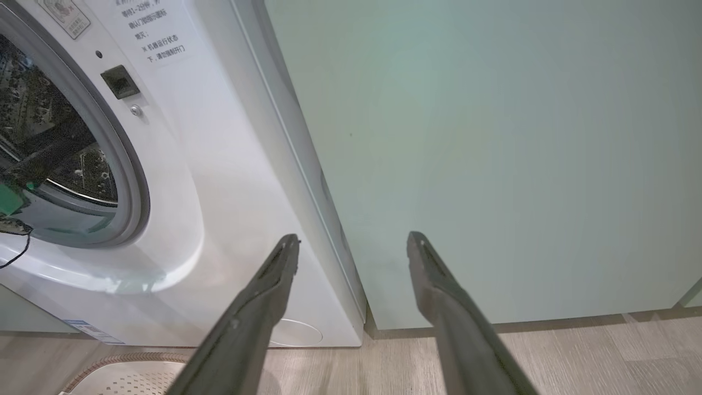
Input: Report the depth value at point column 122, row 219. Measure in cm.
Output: Relative to the camera, point column 122, row 219 sits at a depth of 31.0 centimeters.
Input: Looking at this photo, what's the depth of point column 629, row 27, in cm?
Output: In this image, the depth of point column 629, row 27 is roughly 14.9 centimeters.
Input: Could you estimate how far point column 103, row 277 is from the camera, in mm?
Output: The camera sees point column 103, row 277 at a depth of 398 millimeters.
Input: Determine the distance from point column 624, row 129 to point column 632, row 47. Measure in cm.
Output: The real-world distance between point column 624, row 129 and point column 632, row 47 is approximately 6.1 centimeters.
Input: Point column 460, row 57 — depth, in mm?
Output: Point column 460, row 57 is at a depth of 166 millimeters.
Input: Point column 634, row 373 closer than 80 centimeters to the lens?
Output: yes
